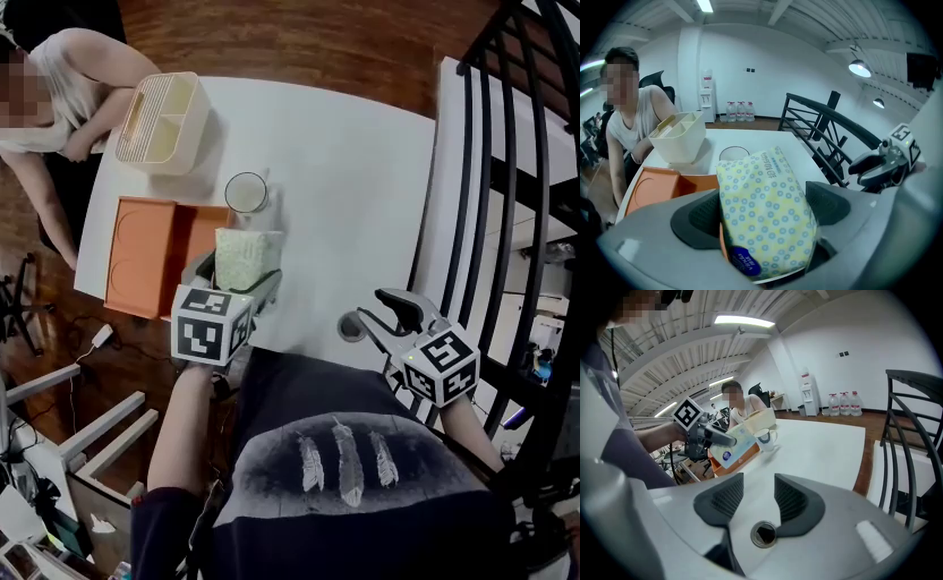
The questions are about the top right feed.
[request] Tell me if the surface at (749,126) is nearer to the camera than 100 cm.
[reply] no
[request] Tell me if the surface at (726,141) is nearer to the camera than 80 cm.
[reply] yes
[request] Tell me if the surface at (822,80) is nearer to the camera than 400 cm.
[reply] yes
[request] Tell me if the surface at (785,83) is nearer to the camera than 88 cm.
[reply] no
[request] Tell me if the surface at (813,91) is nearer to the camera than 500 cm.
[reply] yes
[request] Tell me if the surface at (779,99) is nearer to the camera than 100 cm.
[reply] no
